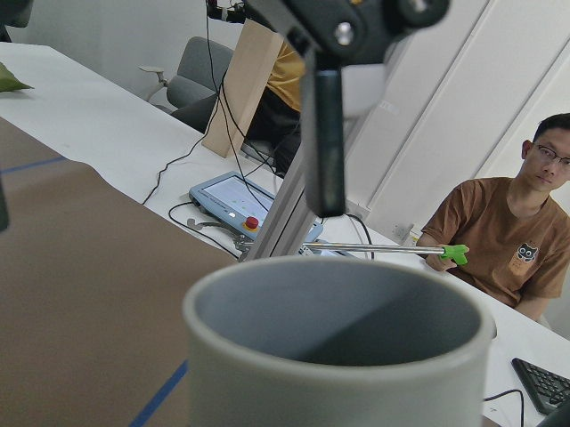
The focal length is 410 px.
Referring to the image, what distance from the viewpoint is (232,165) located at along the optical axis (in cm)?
125.2

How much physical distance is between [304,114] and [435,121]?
2289 millimetres

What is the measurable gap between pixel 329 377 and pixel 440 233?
1.53 metres

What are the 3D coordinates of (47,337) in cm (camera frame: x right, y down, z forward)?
(-23.7, 12.5, 40.9)

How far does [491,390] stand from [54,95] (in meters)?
1.30

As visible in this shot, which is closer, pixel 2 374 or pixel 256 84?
pixel 2 374

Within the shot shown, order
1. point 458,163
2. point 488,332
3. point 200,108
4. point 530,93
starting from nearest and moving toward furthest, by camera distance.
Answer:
point 488,332 → point 200,108 → point 530,93 → point 458,163

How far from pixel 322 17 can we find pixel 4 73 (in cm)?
117.8

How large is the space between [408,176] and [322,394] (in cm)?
243.8

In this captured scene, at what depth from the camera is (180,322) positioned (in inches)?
19.63

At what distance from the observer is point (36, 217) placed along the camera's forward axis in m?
0.55

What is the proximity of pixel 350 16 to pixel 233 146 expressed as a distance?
3.762 feet

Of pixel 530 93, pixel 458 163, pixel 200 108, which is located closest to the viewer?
pixel 200 108

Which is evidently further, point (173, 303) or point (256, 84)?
point (256, 84)

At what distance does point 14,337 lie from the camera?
0.40 metres

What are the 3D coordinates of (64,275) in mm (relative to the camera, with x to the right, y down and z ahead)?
(-262, 75, 486)

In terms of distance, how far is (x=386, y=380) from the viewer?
0.09 metres

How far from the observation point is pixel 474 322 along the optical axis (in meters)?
0.12

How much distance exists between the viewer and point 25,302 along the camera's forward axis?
0.43 m

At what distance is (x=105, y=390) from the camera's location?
389 millimetres

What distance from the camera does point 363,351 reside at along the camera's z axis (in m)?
0.15

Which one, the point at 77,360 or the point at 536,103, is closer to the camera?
the point at 77,360

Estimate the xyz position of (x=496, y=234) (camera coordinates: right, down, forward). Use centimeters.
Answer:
(74.8, 7.9, 146.3)
